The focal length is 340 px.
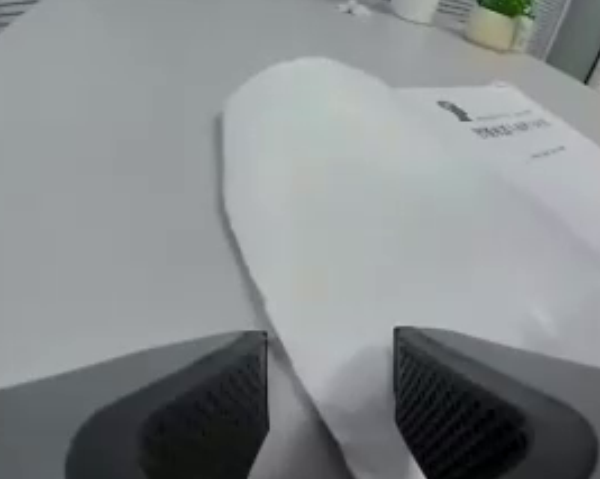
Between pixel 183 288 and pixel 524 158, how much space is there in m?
0.247

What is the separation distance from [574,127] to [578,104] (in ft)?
0.487

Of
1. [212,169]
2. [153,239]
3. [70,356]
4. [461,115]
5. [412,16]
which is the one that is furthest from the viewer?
[412,16]

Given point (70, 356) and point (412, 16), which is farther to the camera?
point (412, 16)

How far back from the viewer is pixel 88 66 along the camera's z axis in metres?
0.265

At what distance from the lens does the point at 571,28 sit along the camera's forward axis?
165.2 centimetres

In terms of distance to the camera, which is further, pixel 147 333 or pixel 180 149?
pixel 180 149

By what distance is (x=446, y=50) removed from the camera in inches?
18.61

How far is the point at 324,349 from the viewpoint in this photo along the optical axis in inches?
5.03

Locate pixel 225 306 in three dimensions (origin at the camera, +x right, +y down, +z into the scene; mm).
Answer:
(-30, 28, 140)

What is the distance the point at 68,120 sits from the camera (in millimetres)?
207

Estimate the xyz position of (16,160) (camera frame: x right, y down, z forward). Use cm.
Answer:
(-17.6, -3.9, 17.5)

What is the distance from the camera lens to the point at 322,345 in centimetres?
12.9

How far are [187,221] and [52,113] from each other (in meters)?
0.155

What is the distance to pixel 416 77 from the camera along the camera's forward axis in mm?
344

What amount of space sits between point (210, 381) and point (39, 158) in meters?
0.183

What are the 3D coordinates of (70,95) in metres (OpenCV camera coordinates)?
(-0.186, -0.105, 0.228)

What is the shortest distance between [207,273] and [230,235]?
24 millimetres

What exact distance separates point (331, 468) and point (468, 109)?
0.282m

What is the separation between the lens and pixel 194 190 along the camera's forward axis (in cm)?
18.1

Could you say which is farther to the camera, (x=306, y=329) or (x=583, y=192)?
(x=583, y=192)

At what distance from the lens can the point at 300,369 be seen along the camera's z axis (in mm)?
124

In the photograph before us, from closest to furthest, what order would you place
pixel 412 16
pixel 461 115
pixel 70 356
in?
pixel 70 356 < pixel 461 115 < pixel 412 16
